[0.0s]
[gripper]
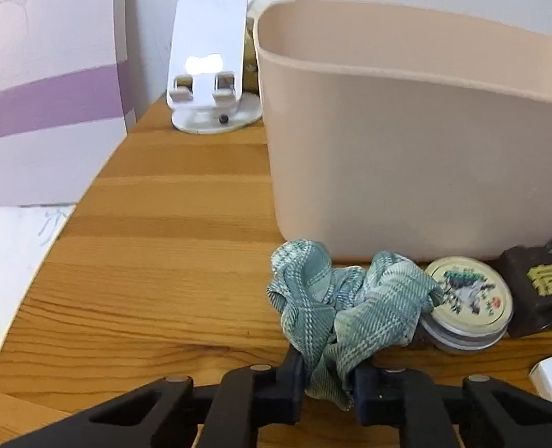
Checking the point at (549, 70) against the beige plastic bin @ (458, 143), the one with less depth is the beige plastic bin @ (458, 143).
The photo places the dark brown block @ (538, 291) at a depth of 15.8 cm.
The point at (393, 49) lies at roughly 29.2 cm from the camera.
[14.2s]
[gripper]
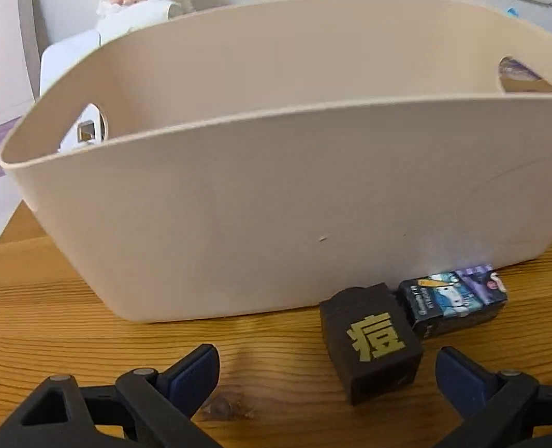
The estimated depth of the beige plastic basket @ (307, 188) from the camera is 12.6 cm.
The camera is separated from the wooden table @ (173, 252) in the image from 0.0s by 23.0 cm.
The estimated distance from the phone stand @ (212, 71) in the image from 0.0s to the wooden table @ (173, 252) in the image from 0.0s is 16.1 cm.
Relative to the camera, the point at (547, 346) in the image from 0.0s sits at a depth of 16.4 cm.
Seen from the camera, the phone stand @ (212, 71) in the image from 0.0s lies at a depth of 30.4 cm.
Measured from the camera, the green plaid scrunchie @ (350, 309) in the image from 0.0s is 13.1 cm away.
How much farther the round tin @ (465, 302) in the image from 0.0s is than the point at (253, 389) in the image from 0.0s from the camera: 7.4 cm.
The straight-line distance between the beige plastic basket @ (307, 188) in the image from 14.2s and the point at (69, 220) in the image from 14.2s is 8.7 cm.
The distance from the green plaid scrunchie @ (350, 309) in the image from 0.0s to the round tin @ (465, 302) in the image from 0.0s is 7.6 cm.
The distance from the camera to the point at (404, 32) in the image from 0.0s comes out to 28.3 cm.
